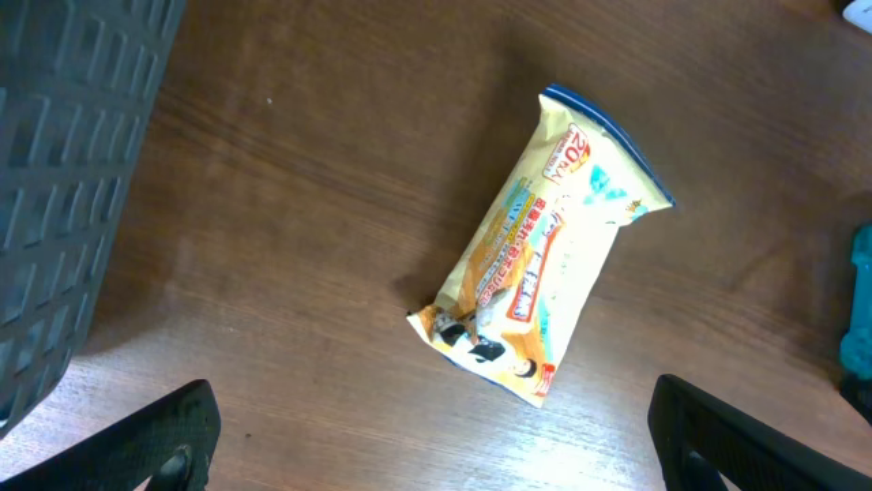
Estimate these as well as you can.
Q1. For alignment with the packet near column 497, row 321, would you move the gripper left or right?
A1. right

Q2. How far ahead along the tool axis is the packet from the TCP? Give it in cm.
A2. 17.2

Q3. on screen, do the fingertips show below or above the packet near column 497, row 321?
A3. below

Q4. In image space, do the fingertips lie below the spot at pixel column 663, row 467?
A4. no

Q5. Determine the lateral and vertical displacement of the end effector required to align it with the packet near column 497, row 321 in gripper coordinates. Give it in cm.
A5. right by 4.1 and down by 10.3

